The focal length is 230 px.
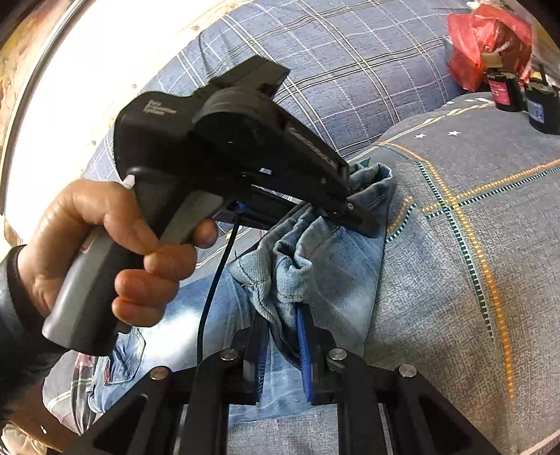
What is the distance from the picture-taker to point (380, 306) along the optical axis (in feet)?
0.427

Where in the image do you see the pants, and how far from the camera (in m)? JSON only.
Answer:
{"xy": [332, 263], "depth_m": 0.141}

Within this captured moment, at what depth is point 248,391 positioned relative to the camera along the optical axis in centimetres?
6.2

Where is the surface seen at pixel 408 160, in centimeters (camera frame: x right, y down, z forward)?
(14.2, -7.7, 22.0)

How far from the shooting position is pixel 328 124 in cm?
37.4

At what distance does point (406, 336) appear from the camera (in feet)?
0.355

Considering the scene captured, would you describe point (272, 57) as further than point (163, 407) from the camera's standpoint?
Yes

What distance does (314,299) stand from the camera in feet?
0.404

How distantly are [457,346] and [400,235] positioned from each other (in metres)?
0.094

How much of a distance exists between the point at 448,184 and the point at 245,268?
0.604ft

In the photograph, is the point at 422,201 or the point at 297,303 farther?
the point at 422,201

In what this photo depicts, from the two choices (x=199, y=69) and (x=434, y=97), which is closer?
(x=434, y=97)

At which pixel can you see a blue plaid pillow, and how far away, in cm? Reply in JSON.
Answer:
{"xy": [343, 61], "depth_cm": 33.2}

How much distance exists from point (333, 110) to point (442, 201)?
0.281 meters

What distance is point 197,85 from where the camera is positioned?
0.384 meters

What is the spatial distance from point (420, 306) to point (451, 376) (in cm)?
4.9

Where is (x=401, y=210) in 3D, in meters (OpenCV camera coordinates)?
(0.102, -0.016, 0.175)

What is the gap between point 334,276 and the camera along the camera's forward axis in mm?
135

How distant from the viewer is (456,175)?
16.2 cm
